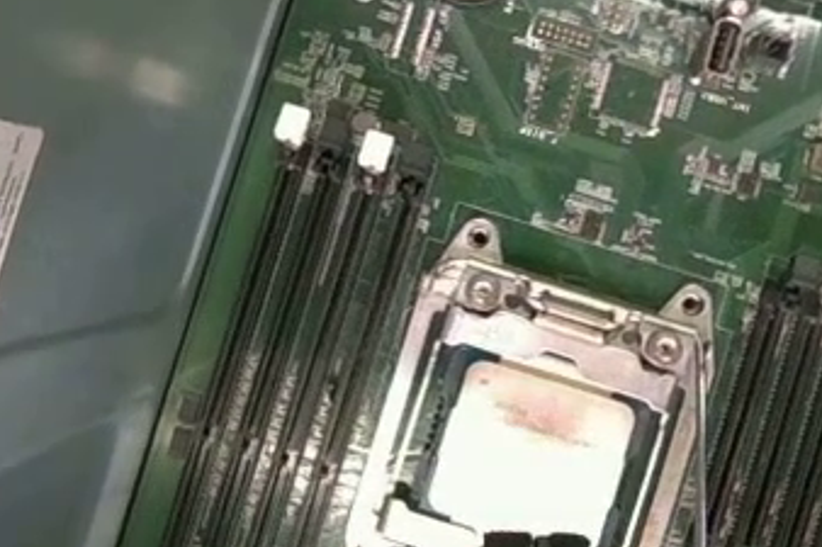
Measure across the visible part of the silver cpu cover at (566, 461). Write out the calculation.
Real size: about 7.6 cm
Opposite edges: (385, 407), (681, 495)
Size in the image = sqrt((681 - 385)^2 + (495 - 407)^2) = 309 px
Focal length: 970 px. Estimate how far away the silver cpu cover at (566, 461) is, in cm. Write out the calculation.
Distance = focal length * real size / size in the image = 970 * 7.6 / 309 = 23.9 cm
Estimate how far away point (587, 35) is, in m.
0.243
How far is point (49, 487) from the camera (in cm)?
19.3
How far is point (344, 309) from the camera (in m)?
0.237
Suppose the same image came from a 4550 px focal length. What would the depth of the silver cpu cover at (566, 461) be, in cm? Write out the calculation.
Distance = focal length * real size / size in the image = 4550 * 7.6 / 309 = 111.9 cm
